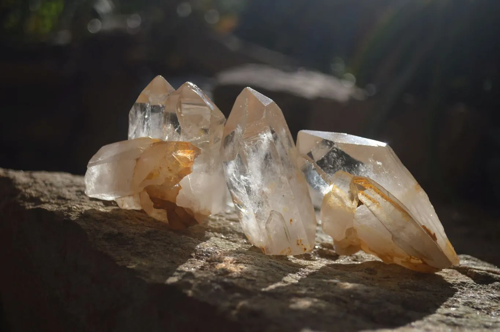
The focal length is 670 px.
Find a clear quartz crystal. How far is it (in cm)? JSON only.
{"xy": [266, 177], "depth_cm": 26.8}
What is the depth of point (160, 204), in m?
0.281
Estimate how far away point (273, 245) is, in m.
0.268
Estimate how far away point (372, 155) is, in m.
0.274
